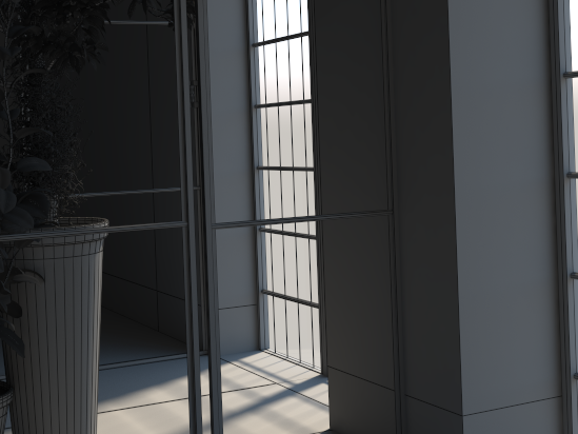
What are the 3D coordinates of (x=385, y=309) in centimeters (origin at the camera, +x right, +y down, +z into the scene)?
(43, 41, 430)

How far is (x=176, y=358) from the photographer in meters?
6.31

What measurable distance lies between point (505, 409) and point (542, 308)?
1.48 ft

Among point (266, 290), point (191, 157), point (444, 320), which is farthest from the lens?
point (266, 290)

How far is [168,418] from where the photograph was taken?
497 cm

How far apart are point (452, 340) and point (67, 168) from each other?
1877 millimetres

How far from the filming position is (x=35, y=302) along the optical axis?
4.13 m

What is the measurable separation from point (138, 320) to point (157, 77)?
2.02 metres

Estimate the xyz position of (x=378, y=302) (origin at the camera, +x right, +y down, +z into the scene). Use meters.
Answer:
(0.40, 0.39, 4.34)

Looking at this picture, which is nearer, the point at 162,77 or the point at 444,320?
the point at 444,320

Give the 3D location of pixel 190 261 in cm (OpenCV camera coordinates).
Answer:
(-39, 18, 367)

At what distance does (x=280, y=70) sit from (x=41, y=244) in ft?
8.19

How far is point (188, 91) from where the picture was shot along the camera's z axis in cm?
362

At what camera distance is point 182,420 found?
4.93m

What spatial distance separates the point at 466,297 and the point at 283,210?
2417mm

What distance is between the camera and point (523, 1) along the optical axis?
397 centimetres

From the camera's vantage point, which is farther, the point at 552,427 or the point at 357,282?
the point at 357,282

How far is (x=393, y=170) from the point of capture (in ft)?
13.6

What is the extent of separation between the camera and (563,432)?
13.7ft

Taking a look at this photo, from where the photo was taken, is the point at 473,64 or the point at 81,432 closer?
the point at 473,64

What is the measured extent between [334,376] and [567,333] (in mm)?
1164

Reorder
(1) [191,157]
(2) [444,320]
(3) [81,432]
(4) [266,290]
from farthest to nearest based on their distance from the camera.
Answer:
(4) [266,290], (3) [81,432], (2) [444,320], (1) [191,157]

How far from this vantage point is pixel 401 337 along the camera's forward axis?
13.8 ft
